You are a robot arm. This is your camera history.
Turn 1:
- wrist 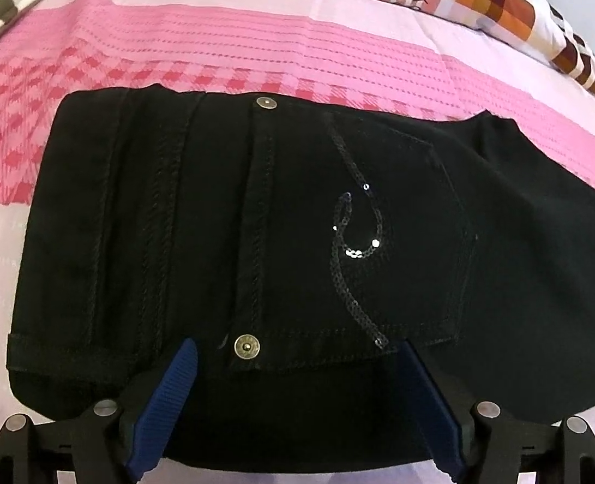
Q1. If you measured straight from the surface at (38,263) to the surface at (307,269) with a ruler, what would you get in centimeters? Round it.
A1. 11 centimetres

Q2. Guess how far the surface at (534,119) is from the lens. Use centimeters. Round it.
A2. 30 centimetres

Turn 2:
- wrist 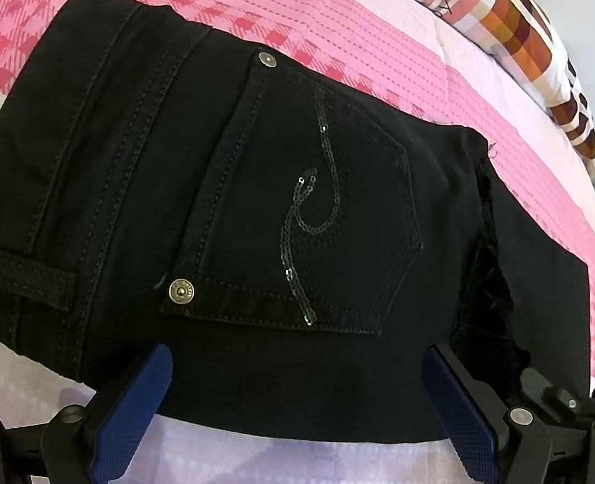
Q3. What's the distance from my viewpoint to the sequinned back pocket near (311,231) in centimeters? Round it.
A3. 15 centimetres

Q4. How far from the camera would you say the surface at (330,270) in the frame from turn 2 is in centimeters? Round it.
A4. 15 centimetres

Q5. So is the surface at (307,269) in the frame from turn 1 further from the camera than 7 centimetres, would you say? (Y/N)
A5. Y

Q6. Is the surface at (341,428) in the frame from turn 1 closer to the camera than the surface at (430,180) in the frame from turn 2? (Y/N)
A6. Y

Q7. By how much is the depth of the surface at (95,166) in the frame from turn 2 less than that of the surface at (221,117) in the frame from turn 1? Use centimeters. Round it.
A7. 4 centimetres

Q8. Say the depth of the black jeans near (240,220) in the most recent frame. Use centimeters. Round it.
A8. 14 centimetres

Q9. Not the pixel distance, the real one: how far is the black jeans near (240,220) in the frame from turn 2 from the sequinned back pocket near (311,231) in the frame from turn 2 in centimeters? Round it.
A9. 3 centimetres

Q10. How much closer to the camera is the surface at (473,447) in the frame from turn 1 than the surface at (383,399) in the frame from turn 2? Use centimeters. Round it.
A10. 9 centimetres

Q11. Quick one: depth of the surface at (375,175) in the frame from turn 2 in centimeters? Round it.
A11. 17 centimetres

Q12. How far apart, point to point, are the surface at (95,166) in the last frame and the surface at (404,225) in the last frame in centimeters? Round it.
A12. 15 centimetres

